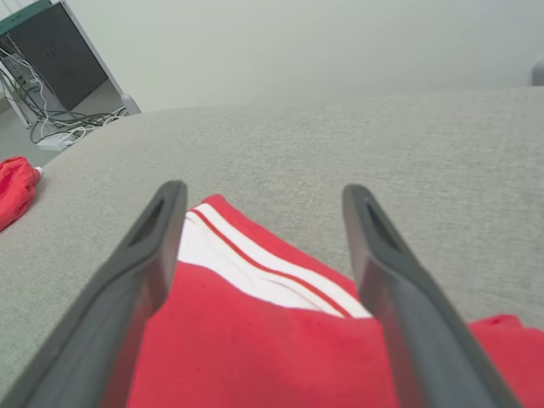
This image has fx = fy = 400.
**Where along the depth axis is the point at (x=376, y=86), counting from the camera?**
around 65.5 cm

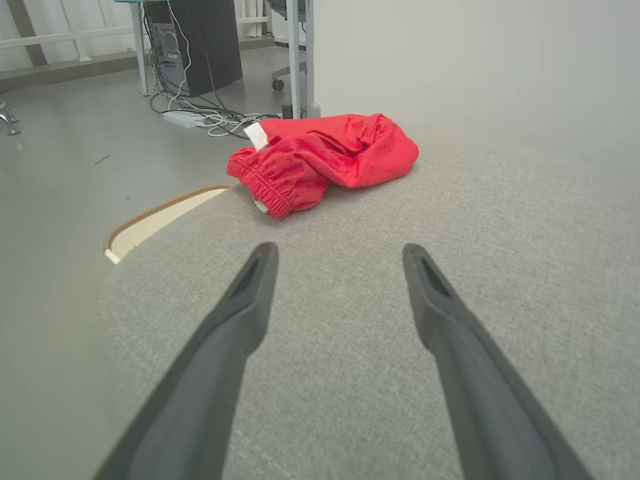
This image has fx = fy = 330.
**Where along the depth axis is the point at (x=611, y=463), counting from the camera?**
around 13.5 cm

